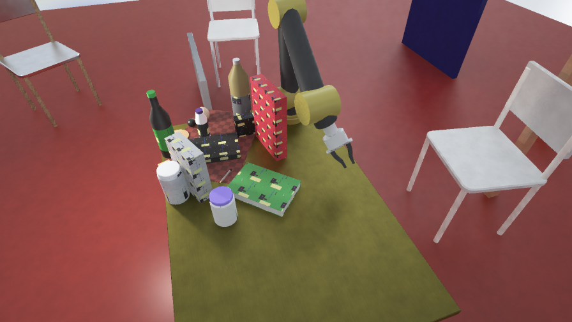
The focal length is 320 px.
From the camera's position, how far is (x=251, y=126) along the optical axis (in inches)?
57.12

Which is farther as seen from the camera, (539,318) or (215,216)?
(539,318)

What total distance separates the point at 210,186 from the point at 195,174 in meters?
0.10

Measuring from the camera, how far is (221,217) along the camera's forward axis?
1075 mm

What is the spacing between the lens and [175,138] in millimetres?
1128

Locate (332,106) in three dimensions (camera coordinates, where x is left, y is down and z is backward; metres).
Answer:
(-0.153, -0.178, -1.048)

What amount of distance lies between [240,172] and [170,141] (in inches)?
11.52

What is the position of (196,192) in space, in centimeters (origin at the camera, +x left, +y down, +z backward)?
(32.0, 11.4, -115.7)

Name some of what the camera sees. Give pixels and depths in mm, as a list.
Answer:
- jar (173, 182): 1108 mm
- book (218, 147): 1378 mm
- bottle (239, 89): 1401 mm

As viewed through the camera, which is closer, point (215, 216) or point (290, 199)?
point (215, 216)

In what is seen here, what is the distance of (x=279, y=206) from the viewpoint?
1.14 m

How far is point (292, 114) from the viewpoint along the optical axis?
152.8 centimetres

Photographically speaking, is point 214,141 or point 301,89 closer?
point 301,89

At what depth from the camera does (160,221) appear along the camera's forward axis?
75.02 inches

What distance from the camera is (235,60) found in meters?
1.35

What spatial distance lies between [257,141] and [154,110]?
0.45 m

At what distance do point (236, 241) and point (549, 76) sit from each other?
1530mm

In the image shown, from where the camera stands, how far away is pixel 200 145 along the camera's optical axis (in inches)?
54.52
